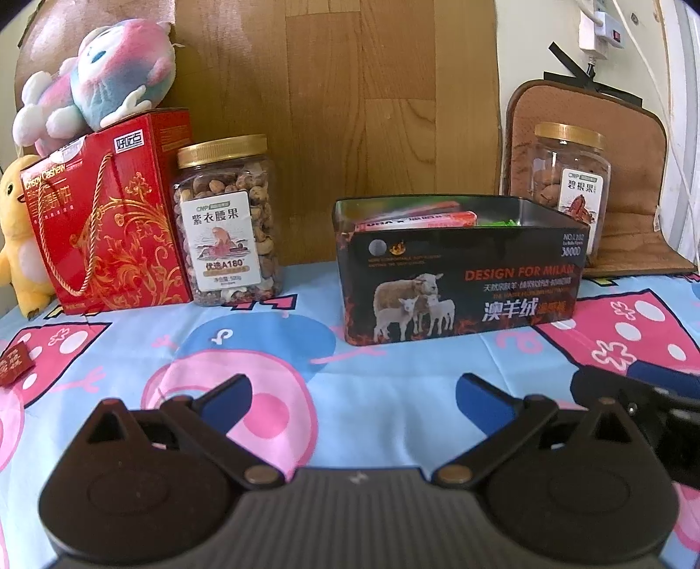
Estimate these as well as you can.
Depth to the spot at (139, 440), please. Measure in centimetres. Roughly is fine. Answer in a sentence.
The distance from the camera to the spot at (139, 440) is 6 cm.

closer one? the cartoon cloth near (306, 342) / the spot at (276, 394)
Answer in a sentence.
Depth-wise, of the cartoon cloth near (306, 342) and the spot at (276, 394), the nearer is the spot at (276, 394).

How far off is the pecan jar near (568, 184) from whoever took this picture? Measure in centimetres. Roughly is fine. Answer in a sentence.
The estimated depth of the pecan jar near (568, 184) from the camera is 28 cm.

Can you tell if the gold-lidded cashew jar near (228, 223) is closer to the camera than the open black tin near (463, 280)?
no

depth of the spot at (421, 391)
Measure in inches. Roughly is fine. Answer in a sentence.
From the viewpoint of this photo, the spot at (421, 391) is 7 in away.

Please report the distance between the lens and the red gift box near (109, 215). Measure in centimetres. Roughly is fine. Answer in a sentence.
The red gift box near (109, 215) appears at a camera distance of 24 cm.

